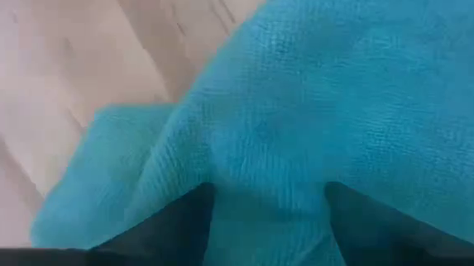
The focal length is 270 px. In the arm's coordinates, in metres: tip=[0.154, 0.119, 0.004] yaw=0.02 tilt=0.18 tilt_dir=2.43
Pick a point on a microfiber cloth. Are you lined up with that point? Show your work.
Microfiber cloth: pixel (348, 94)
Going straight down, the gripper lands at: (271, 193)
Error right in the picture ≈ 0.028 m
Error up in the picture ≈ 0.039 m
Picture right, in the arm's axes = (cos(yaw), sin(yaw)) = (cos(0.02), sin(0.02)) = (1.000, 0.020)
Picture up, in the arm's axes = (-sin(yaw), cos(yaw)) = (-0.020, 1.000)
Move = error right * picture right + error up * picture up = 0.028 * (1.000, 0.020) + 0.039 * (-0.020, 1.000) = (0.027, 0.040) m
Goal = tip + move = (0.154, 0.119) + (0.027, 0.040) = (0.181, 0.159) m
Length of the move = sqrt(0.027^2 + 0.040^2) = 0.048 m
Lined up (within 0.02 m)? 0.048 >= 0.02, so no
